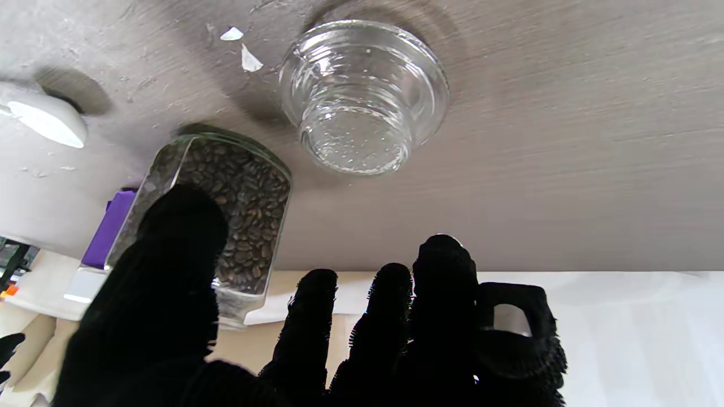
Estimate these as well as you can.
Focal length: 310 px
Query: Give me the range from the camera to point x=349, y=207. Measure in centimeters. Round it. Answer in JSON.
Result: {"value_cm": 35}
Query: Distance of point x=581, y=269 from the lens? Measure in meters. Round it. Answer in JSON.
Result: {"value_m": 0.40}
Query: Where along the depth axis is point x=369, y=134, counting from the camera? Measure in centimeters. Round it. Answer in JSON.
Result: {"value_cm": 17}
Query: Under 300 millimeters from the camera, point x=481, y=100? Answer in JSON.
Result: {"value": true}
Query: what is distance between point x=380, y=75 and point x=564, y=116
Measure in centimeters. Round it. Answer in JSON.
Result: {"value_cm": 12}
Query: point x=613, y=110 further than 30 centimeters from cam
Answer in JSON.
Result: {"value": false}
